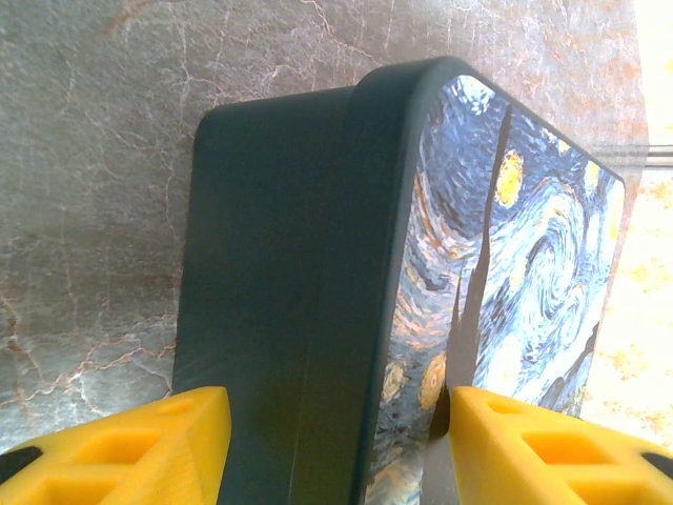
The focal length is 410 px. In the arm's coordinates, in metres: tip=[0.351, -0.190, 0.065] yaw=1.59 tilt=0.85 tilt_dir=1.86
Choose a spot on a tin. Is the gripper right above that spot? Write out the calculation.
Tin: at (315, 263)
Spot straight below the gripper: (336, 406)
Offset right in the image ≈ -0.007 m
Offset up in the image ≈ 0.036 m
Image right, in the arm's axes = (cos(yaw), sin(yaw)) = (cos(1.59), sin(1.59)) = (-0.019, 1.000)
Image up, in the arm's axes = (-sin(yaw), cos(yaw)) = (-1.000, -0.019)
Move = offset right × image right + offset up × image up = -0.007 × (-0.019, 1.000) + 0.036 × (-1.000, -0.019) = (-0.036, -0.008) m
New position = tip + move = (0.351, -0.190) + (-0.036, -0.008) = (0.315, -0.198) m
Distance to move = √((-0.036)² + (-0.008)²) = 0.037 m
Lined up (within 0.02 m)? 0.037 ≥ 0.02, so no
